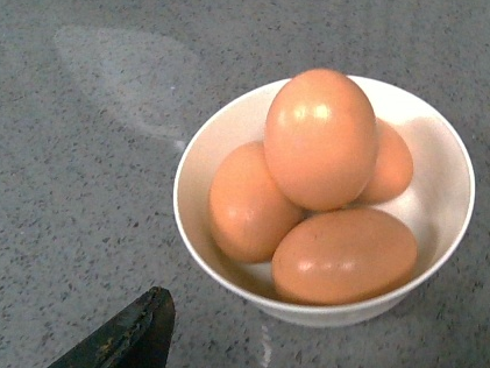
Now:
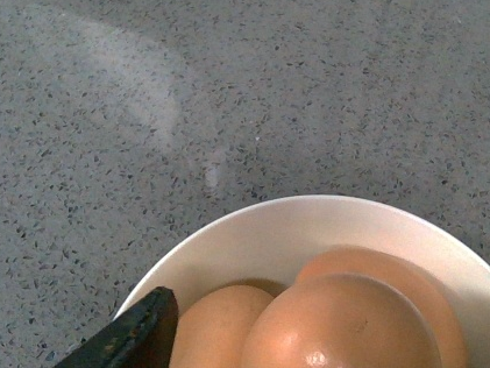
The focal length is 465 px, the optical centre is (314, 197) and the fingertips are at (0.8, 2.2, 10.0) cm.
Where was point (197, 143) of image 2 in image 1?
[211, 88]
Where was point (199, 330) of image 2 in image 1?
[231, 174]
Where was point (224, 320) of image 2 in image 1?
[247, 162]
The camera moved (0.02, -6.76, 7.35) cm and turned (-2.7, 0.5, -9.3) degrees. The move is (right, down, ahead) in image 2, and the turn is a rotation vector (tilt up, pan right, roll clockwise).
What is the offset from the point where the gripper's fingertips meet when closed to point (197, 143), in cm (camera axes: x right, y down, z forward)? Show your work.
In image 1: (211, 88)
Lens distortion: small
Without the rotation = (211, 88) rotated by (2.7, -0.5, 9.3) degrees = (226, 49)
Shift in y = 49 - 143 = -94 px
Pixels from centre = 49 - 197 = -148 px
Depth = (focal length * move down - pixels from centre * move ahead) / shift = (465 * (-6.76) - (-148) * 7.35) / (-94) = (-3143.4 - (-1087.8)) / (-94) = -2055.6 / (-94) = 21.9 cm
Right of the camera = (x - centre x) * depth / focal length = (197 - 314) * 21.9 / 465 = -5.5 cm
Down from the camera = (y - centre y) * depth / focal length = (143 - 197) * 21.9 / 465 = -2.5 cm
Offset = (right, down, depth) - fingertips = (-5.5, -2.5, 21.9) - (0.8, 2.2, 10.0) = (-6.3, -4.7, 11.9) cm
Between the fingers? no
